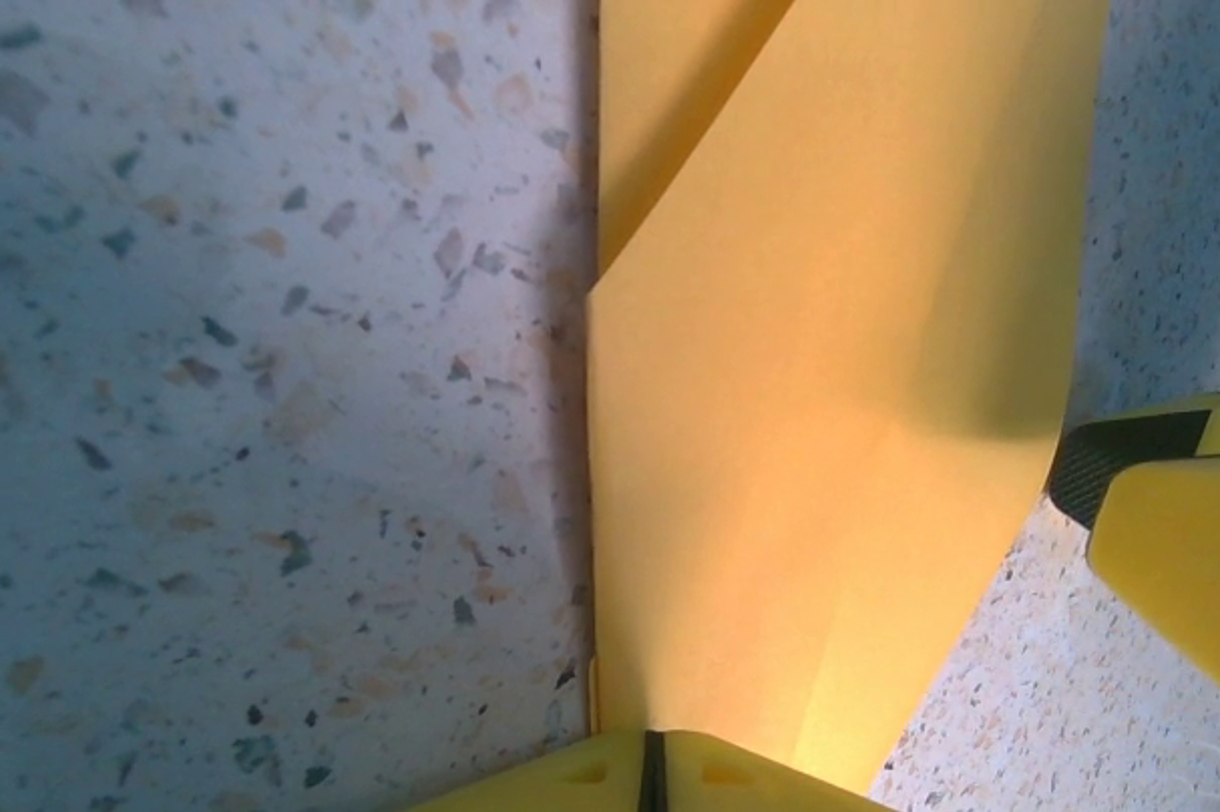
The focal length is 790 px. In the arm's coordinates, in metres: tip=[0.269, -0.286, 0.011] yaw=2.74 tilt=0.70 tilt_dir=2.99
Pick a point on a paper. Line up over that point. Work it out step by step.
Paper: at (833, 306)
Where the gripper would land: (642, 759)
Offset right in the image ≈ 0.027 m
Offset up in the image ≈ 0.052 m
Image right, in the arm's axes = (cos(yaw), sin(yaw)) = (cos(2.74), sin(2.74)) = (-0.920, 0.391)
Image up, in the arm's axes = (-sin(yaw), cos(yaw)) = (-0.391, -0.920)
Move = offset right * image right + offset up * image up = 0.027 * (-0.920, 0.391) + 0.052 * (-0.391, -0.920) = (-0.045, -0.037) m
Goal = tip + move = (0.269, -0.286) + (-0.045, -0.037) = (0.224, -0.323) m
Length of the move = sqrt((-0.045)^2 + (-0.037)^2) = 0.058 m
Lined up before moving (within 0.02 m)? 0.058 >= 0.02, so no
